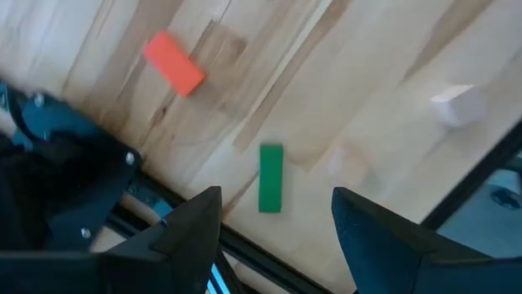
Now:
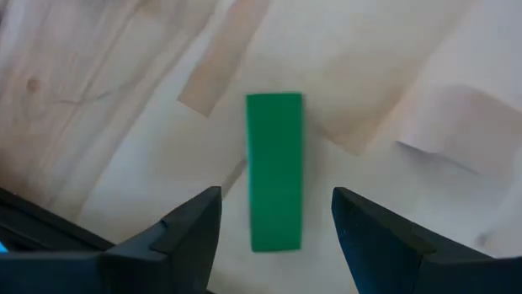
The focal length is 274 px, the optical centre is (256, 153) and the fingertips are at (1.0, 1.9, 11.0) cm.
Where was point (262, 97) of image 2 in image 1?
[266, 147]
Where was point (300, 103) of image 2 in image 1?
[281, 150]
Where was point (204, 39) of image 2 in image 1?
[244, 121]
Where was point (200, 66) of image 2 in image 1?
[242, 132]
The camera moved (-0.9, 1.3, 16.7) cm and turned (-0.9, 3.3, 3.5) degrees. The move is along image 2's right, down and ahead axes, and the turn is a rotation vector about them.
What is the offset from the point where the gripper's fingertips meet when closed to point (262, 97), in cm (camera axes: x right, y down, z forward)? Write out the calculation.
In image 1: (266, 147)
Lens distortion: small
With the camera's turn undone = (266, 147) rotated by (0.9, -3.3, -3.5) degrees = (250, 143)
Shift in y = 143 - 97 = 46 px
Pixels from centre = 143 - 153 = -10 px
Depth = (focal length × move down - pixels from centre × move ahead) / shift = (274 × 1.3 - (-10) × 16.7) / 46 = (356.2 - (-167)) / 46 = 523.2 / 46 = 11.4 cm
Right of the camera = (x - centre x) × depth / focal length = (262 - 256) × 11.4 / 274 = 0.2 cm
Down from the camera = (y - centre y) × depth / focal length = (97 - 153) × 11.4 / 274 = -2.3 cm
From the fingertips = (right, down, depth) - fingertips = (0.2, -2.3, 11.4) - (1.0, 1.9, 11.0) = (-0.8, -4.2, 0.4) cm
Is that point where the fingertips would close? no
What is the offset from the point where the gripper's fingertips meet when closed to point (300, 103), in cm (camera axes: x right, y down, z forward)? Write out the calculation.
In image 1: (281, 150)
Lens distortion: small
With the camera's turn undone = (281, 150) rotated by (0.9, -3.3, -3.5) degrees = (265, 145)
Shift in y = 145 - 103 = 42 px
Pixels from centre = 145 - 153 = -8 px
Depth = (focal length × move down - pixels from centre × move ahead) / shift = (274 × 1.3 - (-8) × 16.7) / 42 = (356.2 - (-133.6)) / 42 = 489.8 / 42 = 11.7 cm
Right of the camera = (x - centre x) × depth / focal length = (300 - 256) × 11.7 / 274 = 1.9 cm
Down from the camera = (y - centre y) × depth / focal length = (103 - 153) × 11.7 / 274 = -2.1 cm
From the fingertips = (right, down, depth) - fingertips = (1.9, -2.1, 11.7) - (1.0, 1.9, 11.0) = (0.9, -4.0, 0.7) cm
Is that point where the fingertips would close? no
